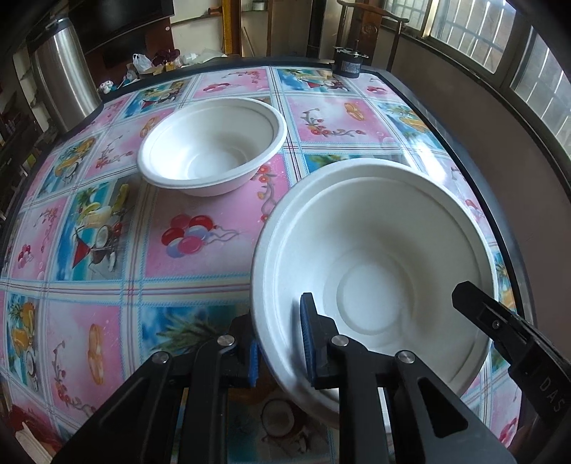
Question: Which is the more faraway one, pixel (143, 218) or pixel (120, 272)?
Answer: pixel (143, 218)

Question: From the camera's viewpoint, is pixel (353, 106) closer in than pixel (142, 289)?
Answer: No.

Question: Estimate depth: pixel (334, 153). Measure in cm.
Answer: 21.8

